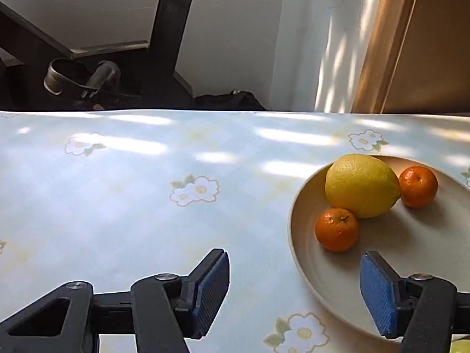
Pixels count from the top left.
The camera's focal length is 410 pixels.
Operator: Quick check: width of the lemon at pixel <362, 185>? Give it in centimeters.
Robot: 6.3
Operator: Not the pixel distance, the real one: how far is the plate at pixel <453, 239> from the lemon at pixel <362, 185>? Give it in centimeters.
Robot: 10.8
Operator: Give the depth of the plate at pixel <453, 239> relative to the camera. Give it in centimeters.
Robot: 35.1
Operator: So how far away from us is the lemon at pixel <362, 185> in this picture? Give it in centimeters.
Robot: 32.8
